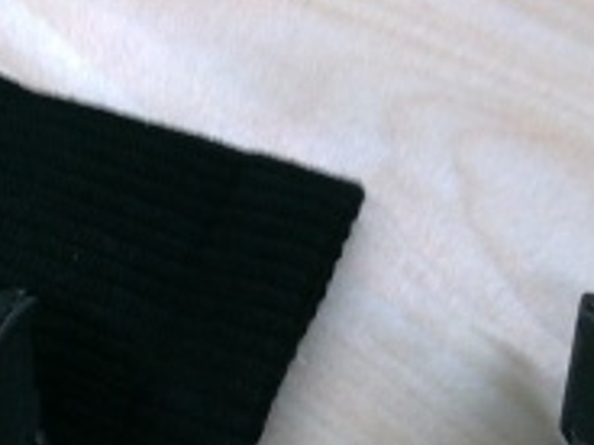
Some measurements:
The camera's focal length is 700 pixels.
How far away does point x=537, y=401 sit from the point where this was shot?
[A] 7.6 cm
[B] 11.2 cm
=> B
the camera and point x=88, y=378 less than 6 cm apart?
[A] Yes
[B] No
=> B
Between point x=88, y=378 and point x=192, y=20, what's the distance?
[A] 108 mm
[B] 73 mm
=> B
